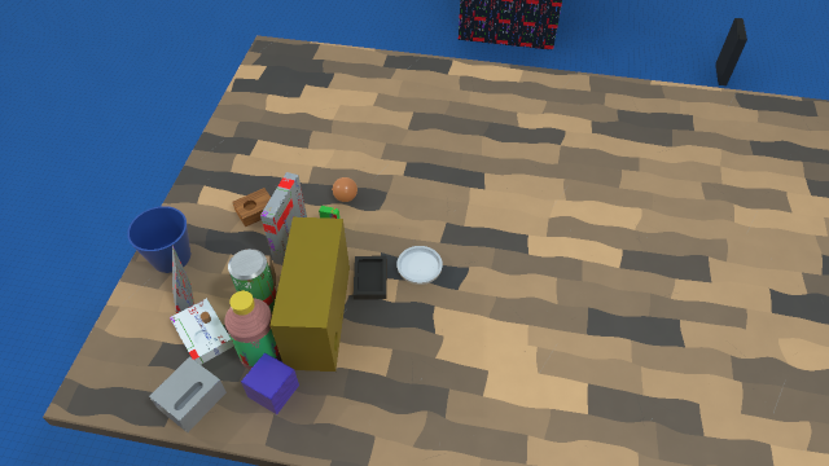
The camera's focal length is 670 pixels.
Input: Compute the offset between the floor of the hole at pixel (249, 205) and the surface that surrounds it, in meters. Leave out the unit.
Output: 0.010
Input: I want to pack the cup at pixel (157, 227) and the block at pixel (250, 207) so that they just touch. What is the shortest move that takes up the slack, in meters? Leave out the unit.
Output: 0.091
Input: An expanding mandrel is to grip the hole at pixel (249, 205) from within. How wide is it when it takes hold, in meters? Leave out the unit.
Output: 0.022
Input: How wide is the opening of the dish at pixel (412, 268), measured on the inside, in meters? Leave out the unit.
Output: 0.065
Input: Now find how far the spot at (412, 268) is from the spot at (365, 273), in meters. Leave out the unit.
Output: 0.075
